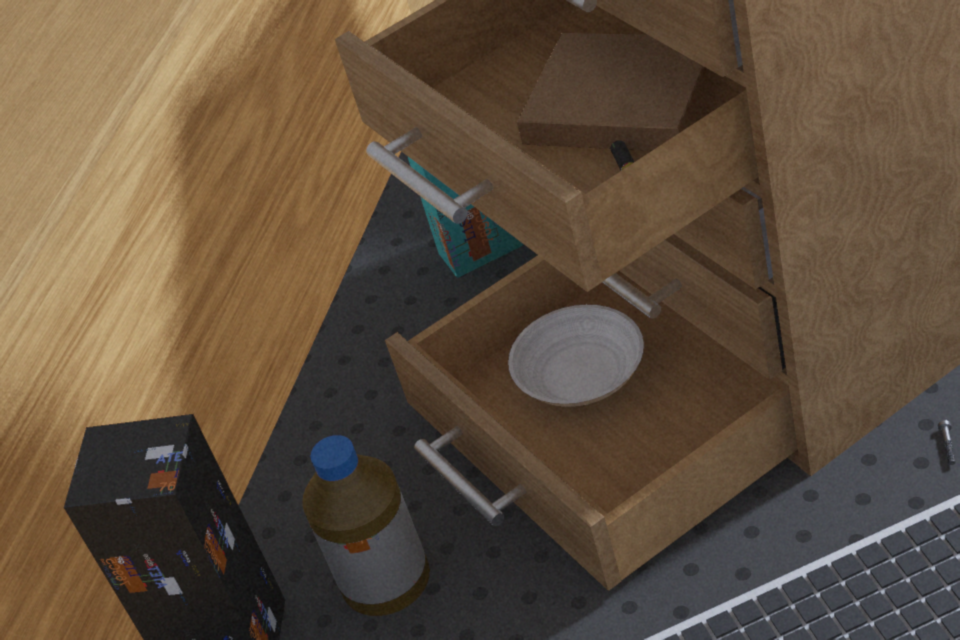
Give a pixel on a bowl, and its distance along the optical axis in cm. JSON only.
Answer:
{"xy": [576, 355], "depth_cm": 136.0}

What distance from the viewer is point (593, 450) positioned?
129.0 cm

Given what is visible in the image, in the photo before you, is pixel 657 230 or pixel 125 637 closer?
pixel 657 230

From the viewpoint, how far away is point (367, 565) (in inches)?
47.22

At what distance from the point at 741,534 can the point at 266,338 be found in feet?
2.519

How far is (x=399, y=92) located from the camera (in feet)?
3.646

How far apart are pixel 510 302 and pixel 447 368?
0.073 m

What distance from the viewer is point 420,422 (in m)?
1.371

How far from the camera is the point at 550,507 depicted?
3.936ft

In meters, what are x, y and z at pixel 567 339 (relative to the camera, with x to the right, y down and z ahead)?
(0.070, 0.016, 1.369)

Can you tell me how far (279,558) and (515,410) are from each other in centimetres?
21.5

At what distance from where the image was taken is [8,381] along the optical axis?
55.74 inches

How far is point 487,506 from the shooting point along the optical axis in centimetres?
121.9

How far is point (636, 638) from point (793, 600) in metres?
0.111

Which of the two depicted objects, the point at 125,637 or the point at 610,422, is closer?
the point at 610,422

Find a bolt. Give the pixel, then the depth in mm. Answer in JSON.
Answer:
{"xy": [947, 440], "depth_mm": 1230}

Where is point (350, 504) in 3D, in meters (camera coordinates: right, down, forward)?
(-0.089, 0.126, 1.170)

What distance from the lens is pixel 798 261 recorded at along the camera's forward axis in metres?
1.110

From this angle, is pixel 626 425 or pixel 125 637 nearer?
pixel 626 425
